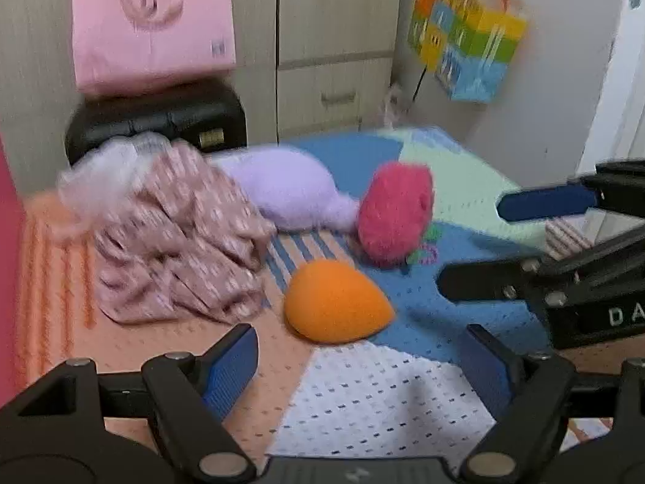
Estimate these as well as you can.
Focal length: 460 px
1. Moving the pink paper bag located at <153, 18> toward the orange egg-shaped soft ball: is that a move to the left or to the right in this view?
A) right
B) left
A) right
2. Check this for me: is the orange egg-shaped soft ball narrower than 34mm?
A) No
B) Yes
A) No
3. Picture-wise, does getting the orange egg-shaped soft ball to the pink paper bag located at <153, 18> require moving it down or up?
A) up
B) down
A) up
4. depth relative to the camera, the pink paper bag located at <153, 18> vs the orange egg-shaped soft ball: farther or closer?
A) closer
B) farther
B) farther
